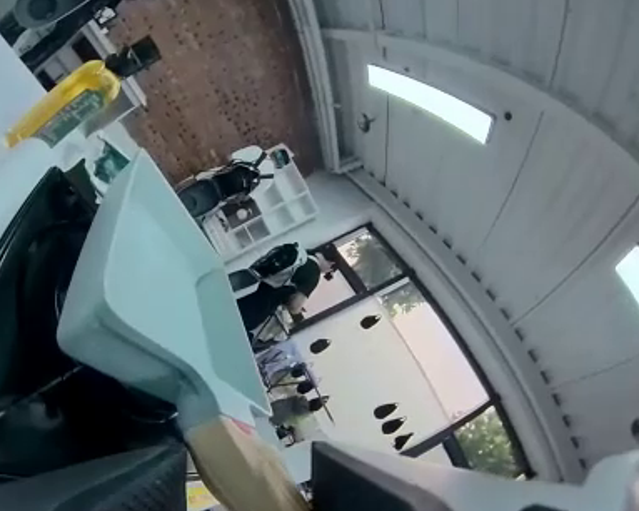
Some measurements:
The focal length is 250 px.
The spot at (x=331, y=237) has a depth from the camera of 3.7 m.
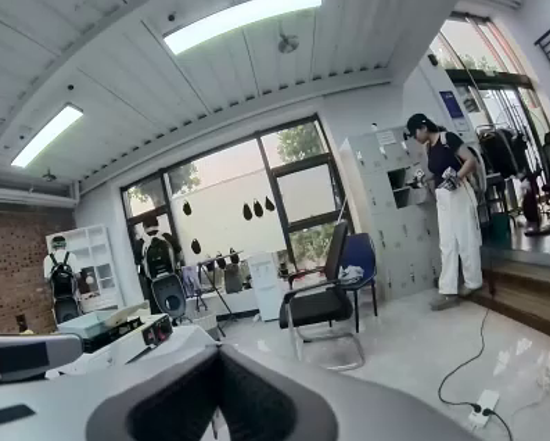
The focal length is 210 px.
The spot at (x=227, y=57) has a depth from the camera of 2.0 m.
